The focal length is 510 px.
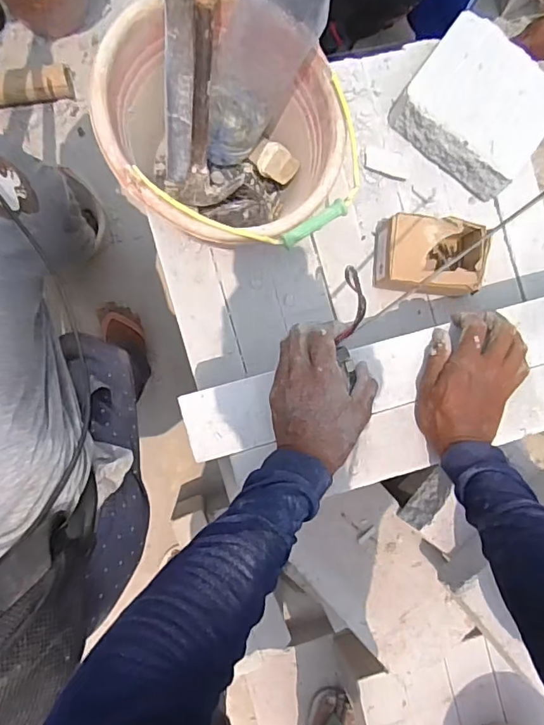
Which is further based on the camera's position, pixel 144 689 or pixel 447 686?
pixel 447 686

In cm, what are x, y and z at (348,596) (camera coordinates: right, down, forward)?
(12.5, 38.2, 80.6)

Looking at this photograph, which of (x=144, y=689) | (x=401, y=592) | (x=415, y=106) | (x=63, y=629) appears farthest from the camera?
(x=401, y=592)

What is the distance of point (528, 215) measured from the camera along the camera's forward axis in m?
0.797

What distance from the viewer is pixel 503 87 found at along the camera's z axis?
28.92 inches

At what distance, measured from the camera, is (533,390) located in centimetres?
57.1

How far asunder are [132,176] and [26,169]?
0.492 feet

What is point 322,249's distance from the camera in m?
0.759

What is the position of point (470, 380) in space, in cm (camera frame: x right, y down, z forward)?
(20.4, 1.9, 51.7)

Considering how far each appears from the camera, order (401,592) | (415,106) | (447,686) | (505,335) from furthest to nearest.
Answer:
(447,686) > (401,592) > (415,106) > (505,335)

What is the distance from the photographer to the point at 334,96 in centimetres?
57.5

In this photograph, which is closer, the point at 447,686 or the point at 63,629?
the point at 63,629

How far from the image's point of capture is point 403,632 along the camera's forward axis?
799 mm

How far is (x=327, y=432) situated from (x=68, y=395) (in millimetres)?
272

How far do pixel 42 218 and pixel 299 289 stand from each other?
349 millimetres

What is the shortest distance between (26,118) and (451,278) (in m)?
1.087

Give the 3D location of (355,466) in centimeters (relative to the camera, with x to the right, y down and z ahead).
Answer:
(9.1, 11.4, 54.8)

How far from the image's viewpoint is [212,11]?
556 millimetres

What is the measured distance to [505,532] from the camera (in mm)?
409

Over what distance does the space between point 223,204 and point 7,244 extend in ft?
0.921

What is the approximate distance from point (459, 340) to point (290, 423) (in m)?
0.210

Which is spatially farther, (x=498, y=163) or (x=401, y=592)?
(x=401, y=592)

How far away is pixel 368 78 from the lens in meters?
0.783
